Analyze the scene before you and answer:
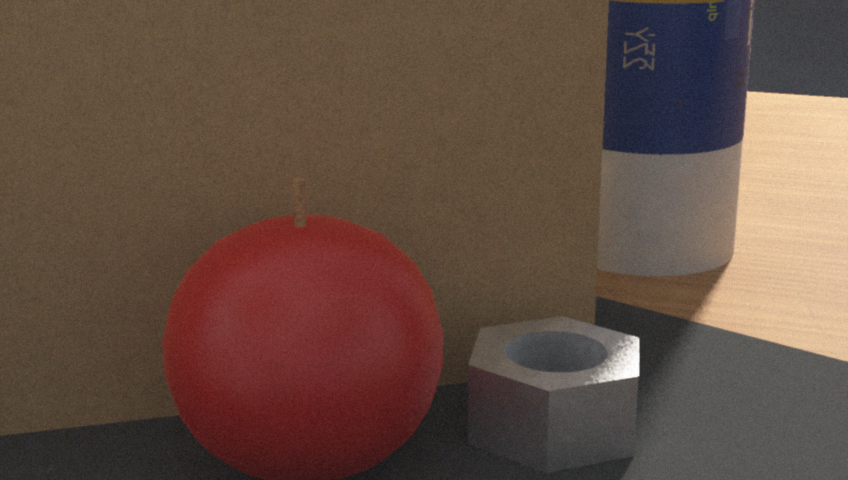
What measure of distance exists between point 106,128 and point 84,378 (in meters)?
0.06

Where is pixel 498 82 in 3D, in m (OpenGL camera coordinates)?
(0.018, 0.038, -0.312)

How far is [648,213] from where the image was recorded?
16.00 inches

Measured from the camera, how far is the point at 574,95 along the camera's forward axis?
1.043 ft

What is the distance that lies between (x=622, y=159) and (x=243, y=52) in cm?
15.1

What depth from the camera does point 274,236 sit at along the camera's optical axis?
0.27 m

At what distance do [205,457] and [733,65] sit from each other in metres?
0.21

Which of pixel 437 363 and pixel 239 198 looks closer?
pixel 437 363

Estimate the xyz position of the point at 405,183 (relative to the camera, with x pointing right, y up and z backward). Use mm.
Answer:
(-4, 14, -314)

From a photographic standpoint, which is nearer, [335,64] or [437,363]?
[437,363]

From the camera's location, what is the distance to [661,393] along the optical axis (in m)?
0.33

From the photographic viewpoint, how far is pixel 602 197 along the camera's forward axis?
411 mm

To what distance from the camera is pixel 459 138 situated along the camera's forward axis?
1.029ft

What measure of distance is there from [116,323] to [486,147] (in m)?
0.10

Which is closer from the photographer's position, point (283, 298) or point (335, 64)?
point (283, 298)

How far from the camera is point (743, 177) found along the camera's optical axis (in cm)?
52.2

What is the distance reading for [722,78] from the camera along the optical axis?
1.304ft
